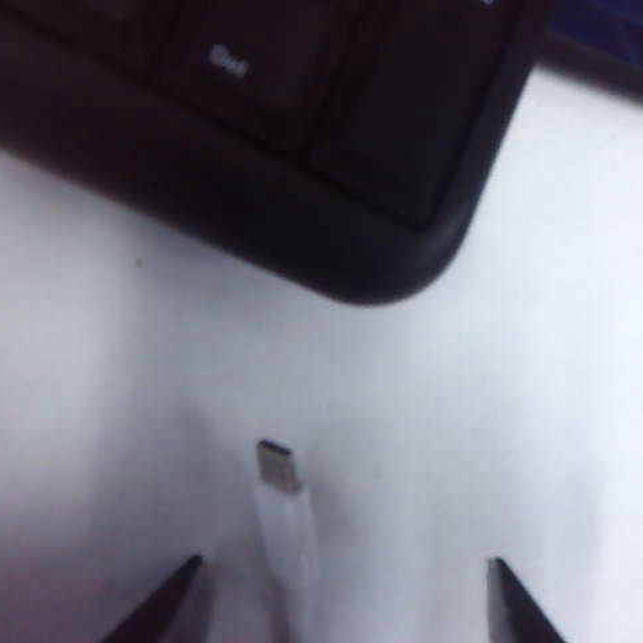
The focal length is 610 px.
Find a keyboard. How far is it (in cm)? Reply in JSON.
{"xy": [315, 149], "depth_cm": 7.6}
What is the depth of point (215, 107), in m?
0.07
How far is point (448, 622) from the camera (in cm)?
12.7
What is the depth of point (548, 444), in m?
0.14
